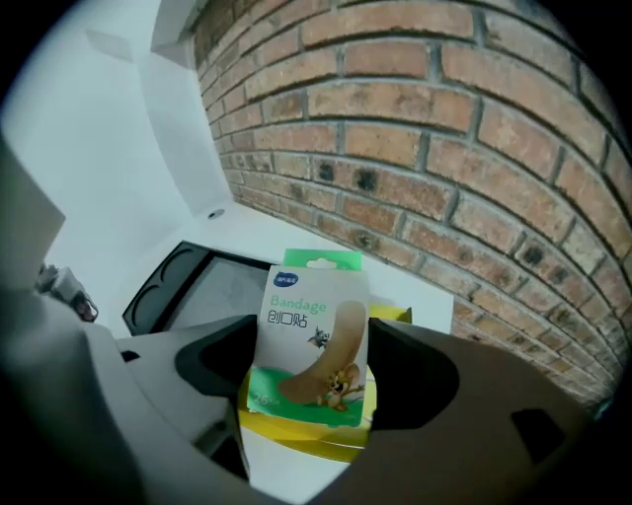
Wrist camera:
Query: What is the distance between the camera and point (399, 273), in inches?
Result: approx. 11 inches
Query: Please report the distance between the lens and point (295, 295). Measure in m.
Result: approx. 0.09 metres
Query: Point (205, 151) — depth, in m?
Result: approx. 0.44 metres
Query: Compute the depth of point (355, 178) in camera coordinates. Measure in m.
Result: approx. 0.23 metres
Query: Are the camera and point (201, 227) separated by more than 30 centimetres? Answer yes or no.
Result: yes
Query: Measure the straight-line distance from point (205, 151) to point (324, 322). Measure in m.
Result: approx. 0.70 metres
